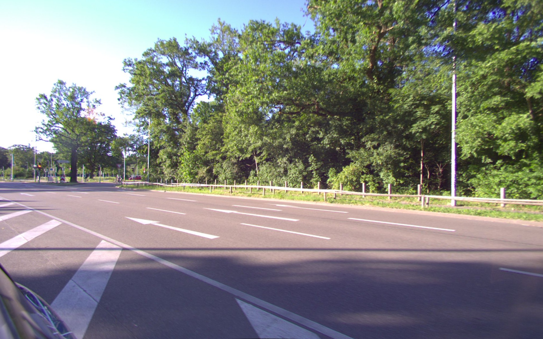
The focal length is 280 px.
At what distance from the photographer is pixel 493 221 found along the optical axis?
379 inches

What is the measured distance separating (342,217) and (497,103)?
356 inches

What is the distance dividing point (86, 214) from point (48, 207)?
3.78m

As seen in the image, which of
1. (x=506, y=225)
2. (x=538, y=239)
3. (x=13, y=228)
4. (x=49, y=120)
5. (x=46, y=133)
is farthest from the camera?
(x=46, y=133)

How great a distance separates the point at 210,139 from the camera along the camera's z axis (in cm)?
3130

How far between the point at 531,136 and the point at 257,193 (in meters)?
15.4

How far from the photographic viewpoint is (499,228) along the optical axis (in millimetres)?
8144

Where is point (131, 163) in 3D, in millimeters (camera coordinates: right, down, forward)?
(-23658, -935, 49008)

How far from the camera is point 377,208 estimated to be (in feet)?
41.6

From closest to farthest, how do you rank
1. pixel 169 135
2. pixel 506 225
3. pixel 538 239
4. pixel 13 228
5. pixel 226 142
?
pixel 538 239, pixel 13 228, pixel 506 225, pixel 226 142, pixel 169 135

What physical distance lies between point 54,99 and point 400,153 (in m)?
53.9

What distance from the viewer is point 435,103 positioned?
16001 mm

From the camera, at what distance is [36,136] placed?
46.4m

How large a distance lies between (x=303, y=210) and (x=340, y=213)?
1695 millimetres

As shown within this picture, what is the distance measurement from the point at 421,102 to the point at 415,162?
7.85 metres

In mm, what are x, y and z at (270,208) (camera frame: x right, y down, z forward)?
(154, 1718, 12337)

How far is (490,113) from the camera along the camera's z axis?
517 inches

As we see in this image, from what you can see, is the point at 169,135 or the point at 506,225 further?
the point at 169,135

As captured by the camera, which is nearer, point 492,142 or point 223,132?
point 492,142

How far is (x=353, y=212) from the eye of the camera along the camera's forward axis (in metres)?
11.3

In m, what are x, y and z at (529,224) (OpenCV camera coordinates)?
(8.43, 1.74, 9.09)

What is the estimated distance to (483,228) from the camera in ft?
26.2

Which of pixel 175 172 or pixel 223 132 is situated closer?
pixel 223 132
